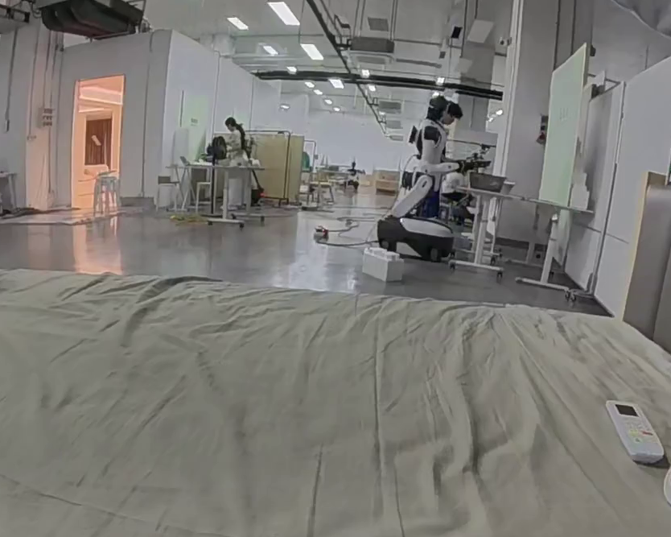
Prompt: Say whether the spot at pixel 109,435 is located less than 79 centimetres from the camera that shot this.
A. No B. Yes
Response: B

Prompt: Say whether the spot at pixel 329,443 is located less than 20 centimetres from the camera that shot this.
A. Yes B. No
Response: B

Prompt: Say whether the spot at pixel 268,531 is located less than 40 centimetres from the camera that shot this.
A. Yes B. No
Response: A

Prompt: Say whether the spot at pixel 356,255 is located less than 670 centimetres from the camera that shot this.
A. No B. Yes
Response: B

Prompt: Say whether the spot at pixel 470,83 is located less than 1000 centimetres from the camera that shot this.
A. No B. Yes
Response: B

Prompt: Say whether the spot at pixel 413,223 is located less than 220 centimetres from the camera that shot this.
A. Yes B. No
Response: B

